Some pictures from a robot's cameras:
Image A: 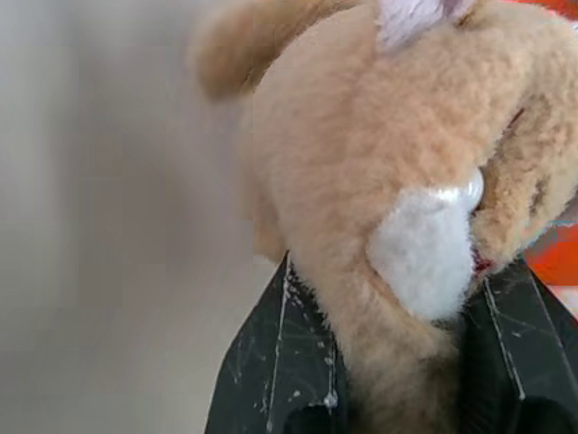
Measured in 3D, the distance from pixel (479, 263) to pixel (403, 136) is 2 cm.
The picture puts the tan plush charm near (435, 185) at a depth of 6 cm.
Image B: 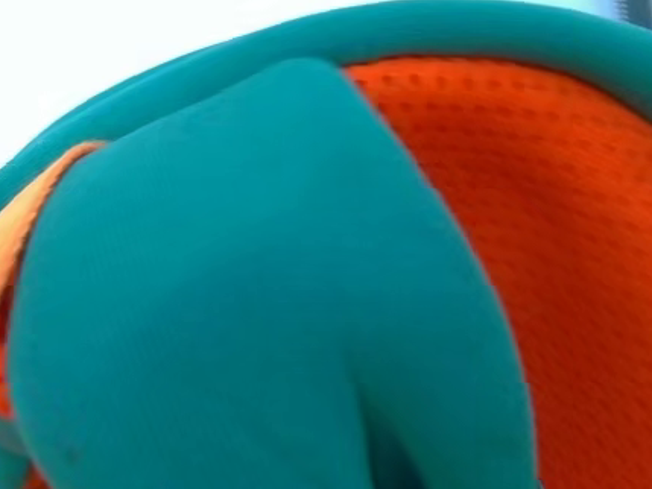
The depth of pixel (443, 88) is 7 cm.
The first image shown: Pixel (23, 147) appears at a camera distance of 12 cm.
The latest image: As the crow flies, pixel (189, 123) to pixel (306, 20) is 2 cm.
